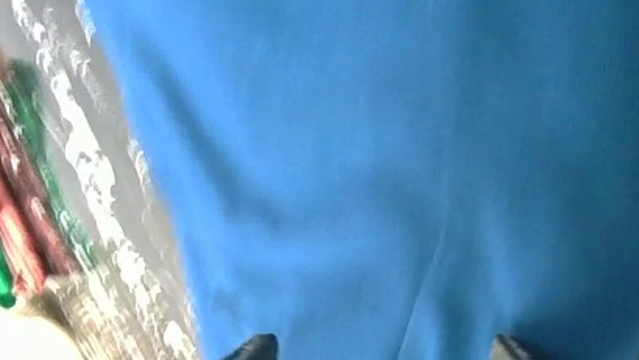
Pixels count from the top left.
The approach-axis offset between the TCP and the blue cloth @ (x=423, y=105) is 4 centimeters.
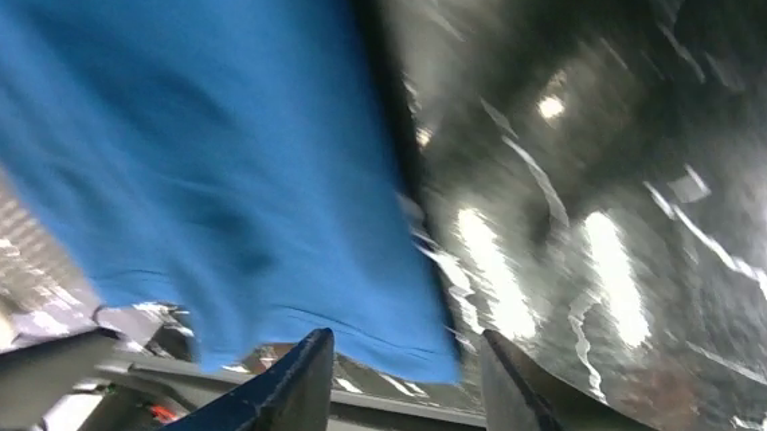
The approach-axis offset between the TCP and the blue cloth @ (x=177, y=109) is 5 centimeters.
